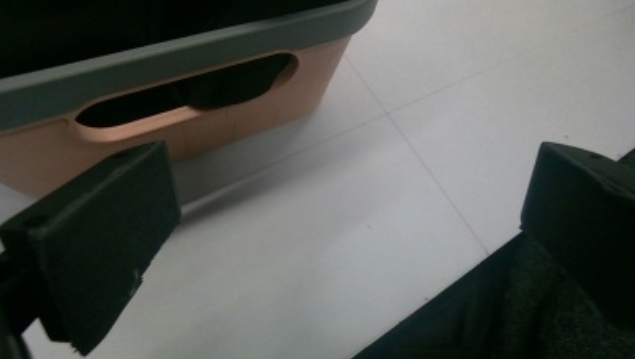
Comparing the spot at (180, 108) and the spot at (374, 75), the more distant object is the spot at (374, 75).
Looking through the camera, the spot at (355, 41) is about 25.3 cm away.
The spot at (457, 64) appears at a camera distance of 26.5 cm.
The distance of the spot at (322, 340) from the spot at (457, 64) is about 21.6 cm.
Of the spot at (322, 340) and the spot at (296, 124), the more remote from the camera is the spot at (296, 124).
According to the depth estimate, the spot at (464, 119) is 24.3 cm from the camera.
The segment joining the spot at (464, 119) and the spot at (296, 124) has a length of 11.8 cm.
